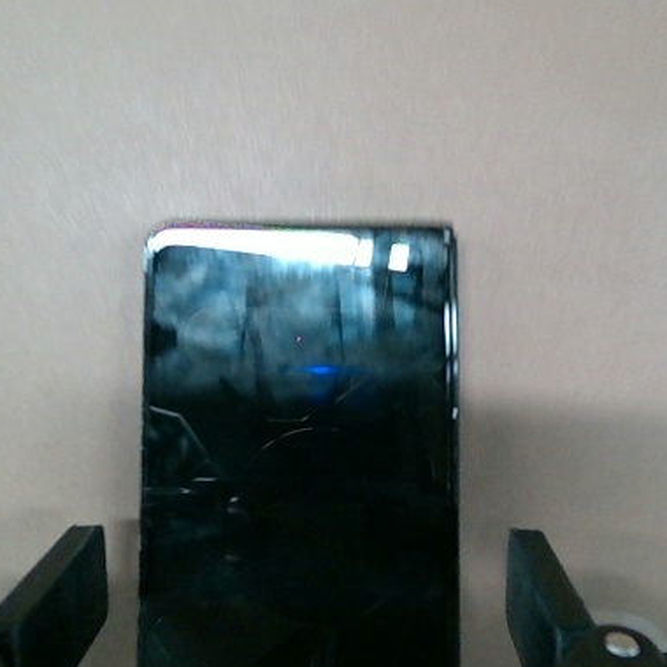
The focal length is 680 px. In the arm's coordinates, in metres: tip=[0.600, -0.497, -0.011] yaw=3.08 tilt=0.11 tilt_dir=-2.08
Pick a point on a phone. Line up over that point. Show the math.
Phone: at (301, 511)
Spot straight below the gripper: (308, 543)
Gap right in the image ≈ -0.002 m
Gap up in the image ≈ 0.013 m
Image right, in the arm's axes = (cos(yaw), sin(yaw)) = (cos(3.08), sin(3.08)) = (-0.998, 0.062)
Image up, in the arm's axes = (-sin(yaw), cos(yaw)) = (-0.062, -0.998)
Move = gap right * image right + gap up * image up = -0.002 * (-0.998, 0.062) + 0.013 * (-0.062, -0.998) = (0.001, -0.013) m
Goal = tip + move = (0.600, -0.497) + (0.001, -0.013) = (0.601, -0.510) m
Length of the move = sqrt(0.001^2 + (-0.013)^2) = 0.013 m
Lined up already (within 0.02 m)? 0.013 < 0.02, so yes
